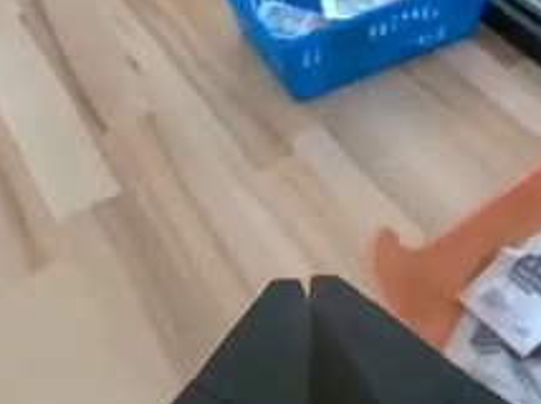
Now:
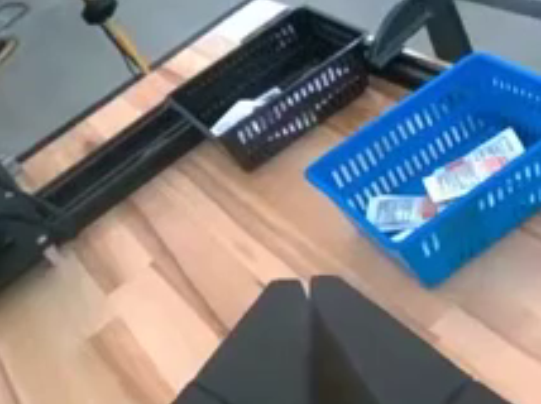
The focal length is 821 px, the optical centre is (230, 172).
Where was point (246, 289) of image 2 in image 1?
[118, 67]
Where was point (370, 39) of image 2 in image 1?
out of view
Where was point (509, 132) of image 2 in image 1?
out of view
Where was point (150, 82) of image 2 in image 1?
out of view
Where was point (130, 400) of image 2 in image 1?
out of view
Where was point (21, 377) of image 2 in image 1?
out of view
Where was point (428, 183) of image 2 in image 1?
out of view
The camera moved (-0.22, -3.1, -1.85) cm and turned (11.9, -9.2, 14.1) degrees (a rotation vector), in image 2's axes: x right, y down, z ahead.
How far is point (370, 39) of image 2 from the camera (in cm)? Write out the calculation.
Match in image 1: out of view, so can't triangulate
Depth ≈ 68.1 cm
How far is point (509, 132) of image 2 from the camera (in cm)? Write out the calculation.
Match in image 1: out of view, so can't triangulate
Depth ≈ 56.3 cm
